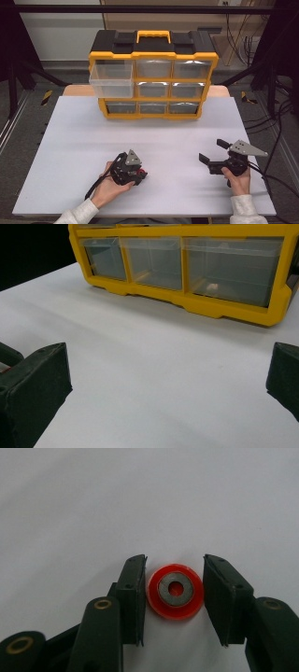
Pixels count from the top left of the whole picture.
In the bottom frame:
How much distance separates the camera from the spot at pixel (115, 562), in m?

0.118 meters

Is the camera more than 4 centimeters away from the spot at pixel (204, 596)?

yes

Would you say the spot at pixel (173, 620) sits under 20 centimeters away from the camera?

yes

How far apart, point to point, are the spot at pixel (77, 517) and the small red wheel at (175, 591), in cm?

7.7 centimeters

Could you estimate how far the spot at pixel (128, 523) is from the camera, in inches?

5.0 inches

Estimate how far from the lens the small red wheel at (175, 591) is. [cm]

10.7 centimeters

